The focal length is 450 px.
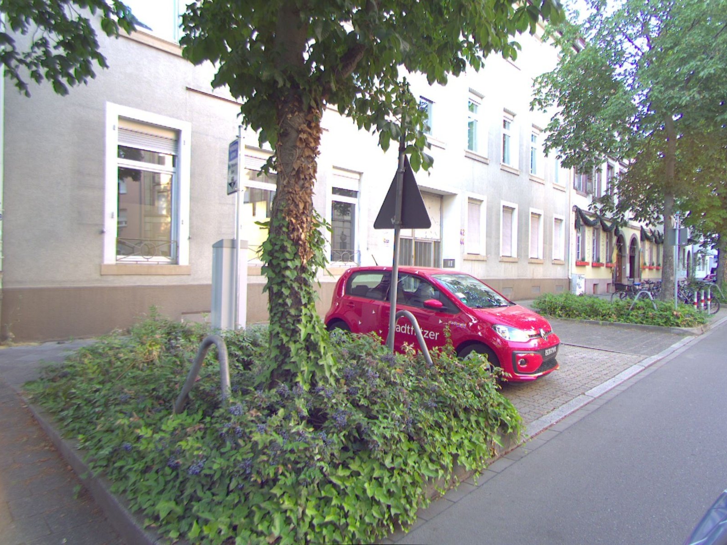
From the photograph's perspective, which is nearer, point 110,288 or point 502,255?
point 110,288

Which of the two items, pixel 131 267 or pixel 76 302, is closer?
pixel 76 302

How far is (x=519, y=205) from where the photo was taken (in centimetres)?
1804

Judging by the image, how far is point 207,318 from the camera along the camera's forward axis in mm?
5944

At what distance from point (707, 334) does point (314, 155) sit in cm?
1141

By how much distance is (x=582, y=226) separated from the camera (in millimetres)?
23768

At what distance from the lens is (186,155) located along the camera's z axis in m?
8.63

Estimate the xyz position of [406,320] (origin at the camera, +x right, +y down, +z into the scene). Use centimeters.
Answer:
(59, 63, 618)

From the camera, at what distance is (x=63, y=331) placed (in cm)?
727

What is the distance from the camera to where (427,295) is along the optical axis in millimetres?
7183

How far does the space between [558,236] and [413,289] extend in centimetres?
1607

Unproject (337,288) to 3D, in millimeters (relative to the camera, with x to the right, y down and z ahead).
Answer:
(-418, 252, 7287)

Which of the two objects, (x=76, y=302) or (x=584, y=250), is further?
(x=584, y=250)

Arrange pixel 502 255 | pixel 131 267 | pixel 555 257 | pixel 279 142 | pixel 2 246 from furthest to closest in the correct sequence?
pixel 555 257
pixel 502 255
pixel 131 267
pixel 2 246
pixel 279 142

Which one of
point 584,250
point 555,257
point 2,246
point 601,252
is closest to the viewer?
point 2,246

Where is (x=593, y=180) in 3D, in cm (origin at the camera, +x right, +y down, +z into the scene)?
(1233, -476, 2378)

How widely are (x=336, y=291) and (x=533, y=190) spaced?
14.4 metres

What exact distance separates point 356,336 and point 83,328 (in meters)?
4.47

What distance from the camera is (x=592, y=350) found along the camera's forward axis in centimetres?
829

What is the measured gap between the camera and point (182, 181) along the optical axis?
28.2 feet

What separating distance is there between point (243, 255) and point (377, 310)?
30.5m

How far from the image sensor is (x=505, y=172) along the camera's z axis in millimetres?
17241

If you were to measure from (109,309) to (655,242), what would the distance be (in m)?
38.1
